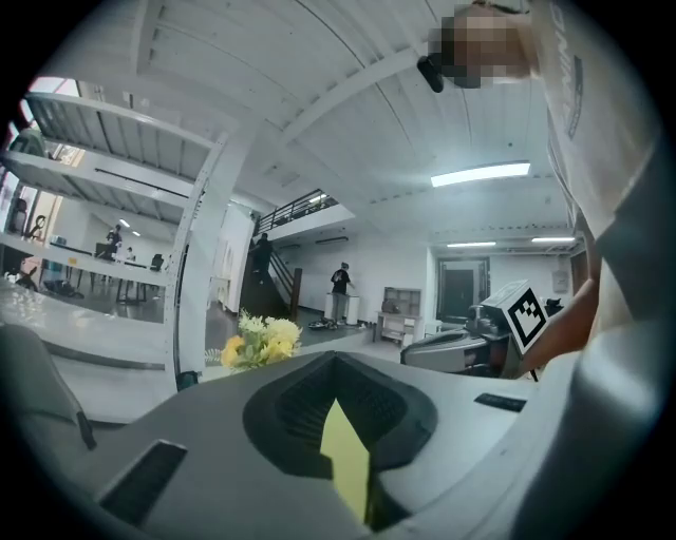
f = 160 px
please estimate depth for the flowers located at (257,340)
28 centimetres
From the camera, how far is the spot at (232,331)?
210 centimetres
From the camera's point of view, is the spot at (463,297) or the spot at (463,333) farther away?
The spot at (463,297)
